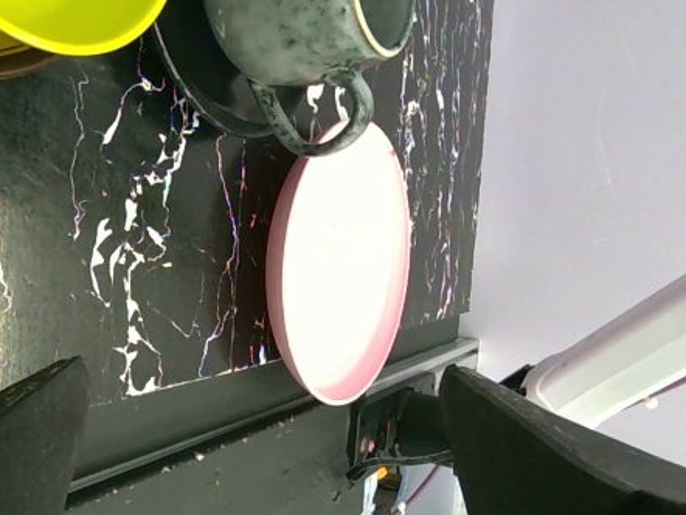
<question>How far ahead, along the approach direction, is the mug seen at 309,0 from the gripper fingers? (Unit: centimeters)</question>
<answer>17.7 cm</answer>
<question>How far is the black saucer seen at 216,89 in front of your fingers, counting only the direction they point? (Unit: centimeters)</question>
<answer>19.8 cm</answer>
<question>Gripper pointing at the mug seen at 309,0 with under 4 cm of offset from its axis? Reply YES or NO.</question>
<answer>YES</answer>
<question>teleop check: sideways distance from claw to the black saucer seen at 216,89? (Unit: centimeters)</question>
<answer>2.9 cm to the left</answer>
